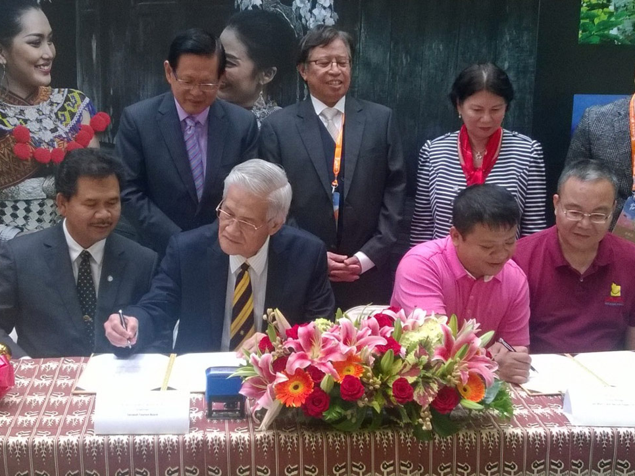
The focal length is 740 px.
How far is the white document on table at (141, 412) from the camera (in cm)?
159.8
